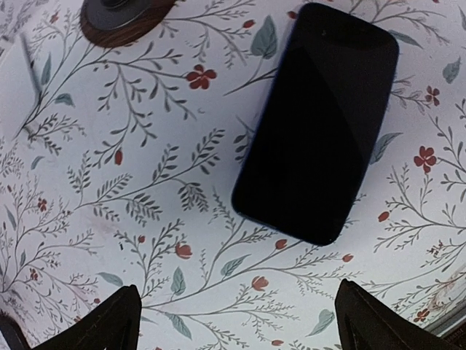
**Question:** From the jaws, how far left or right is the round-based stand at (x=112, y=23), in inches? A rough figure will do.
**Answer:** Something like 4 in left.

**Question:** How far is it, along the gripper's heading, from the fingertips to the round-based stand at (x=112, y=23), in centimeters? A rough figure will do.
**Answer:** I'd say 12 cm.

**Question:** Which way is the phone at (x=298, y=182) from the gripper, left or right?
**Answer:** The phone at (x=298, y=182)? right.

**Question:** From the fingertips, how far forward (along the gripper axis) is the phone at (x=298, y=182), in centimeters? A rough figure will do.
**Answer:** 6 cm forward.

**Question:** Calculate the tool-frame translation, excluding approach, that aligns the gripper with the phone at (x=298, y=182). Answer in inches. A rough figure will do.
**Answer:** Shift 1 in right and 1 in up.

